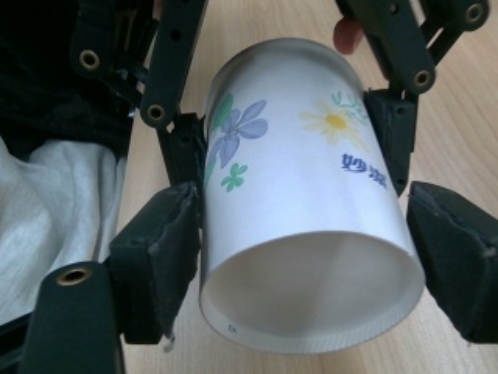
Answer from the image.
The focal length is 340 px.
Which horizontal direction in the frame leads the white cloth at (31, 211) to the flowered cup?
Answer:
right
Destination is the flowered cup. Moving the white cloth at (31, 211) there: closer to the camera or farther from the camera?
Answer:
closer
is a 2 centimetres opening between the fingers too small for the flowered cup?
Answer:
yes
